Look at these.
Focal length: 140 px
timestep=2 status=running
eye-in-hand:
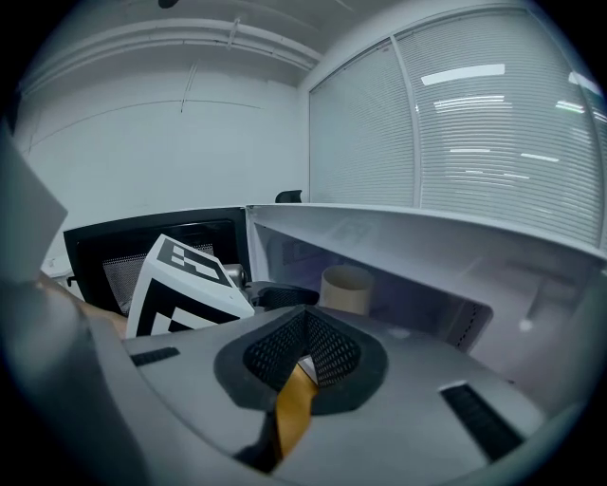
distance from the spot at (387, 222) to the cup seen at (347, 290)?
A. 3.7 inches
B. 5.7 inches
B
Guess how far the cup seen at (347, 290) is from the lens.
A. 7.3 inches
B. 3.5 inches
A
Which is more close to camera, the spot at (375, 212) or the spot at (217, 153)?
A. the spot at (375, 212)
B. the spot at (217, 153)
A
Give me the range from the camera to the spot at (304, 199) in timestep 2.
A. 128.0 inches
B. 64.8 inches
B
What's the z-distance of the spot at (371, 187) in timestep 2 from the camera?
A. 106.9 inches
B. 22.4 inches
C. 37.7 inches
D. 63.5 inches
C
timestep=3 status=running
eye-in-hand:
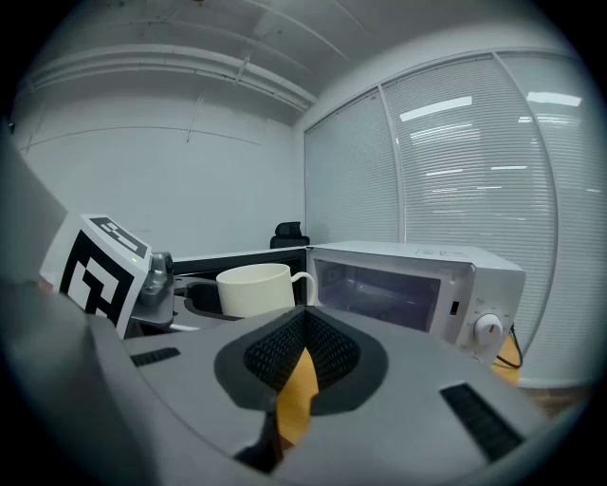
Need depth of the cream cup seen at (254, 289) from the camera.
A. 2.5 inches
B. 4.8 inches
B
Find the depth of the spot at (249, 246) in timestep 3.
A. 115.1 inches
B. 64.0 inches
B
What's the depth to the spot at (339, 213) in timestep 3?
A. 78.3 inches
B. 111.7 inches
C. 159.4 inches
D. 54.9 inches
D
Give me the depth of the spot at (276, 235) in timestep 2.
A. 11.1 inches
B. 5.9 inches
A
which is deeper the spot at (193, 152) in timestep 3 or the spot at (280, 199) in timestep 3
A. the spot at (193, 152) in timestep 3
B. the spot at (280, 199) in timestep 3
B
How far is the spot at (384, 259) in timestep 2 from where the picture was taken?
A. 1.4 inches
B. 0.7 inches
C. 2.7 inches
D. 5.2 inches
C
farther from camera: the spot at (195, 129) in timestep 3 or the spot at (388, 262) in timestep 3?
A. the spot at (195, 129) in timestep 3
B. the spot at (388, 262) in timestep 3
A
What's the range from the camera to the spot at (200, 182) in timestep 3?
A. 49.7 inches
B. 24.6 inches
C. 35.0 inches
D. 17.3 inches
A
